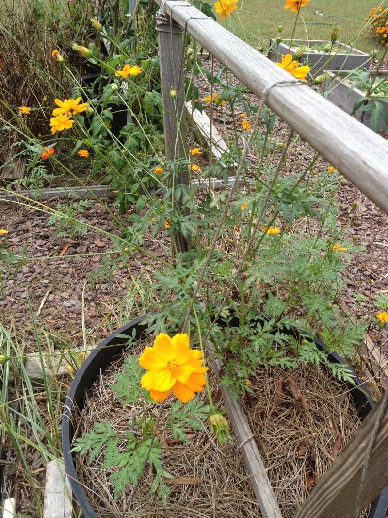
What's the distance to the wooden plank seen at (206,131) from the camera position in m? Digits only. 2.94
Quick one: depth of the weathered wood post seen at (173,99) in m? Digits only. 1.70
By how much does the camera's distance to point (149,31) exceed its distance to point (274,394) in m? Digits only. 1.00
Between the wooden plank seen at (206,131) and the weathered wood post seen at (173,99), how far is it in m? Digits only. 1.26
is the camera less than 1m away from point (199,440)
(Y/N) N.
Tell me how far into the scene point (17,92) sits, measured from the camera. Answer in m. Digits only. 2.75
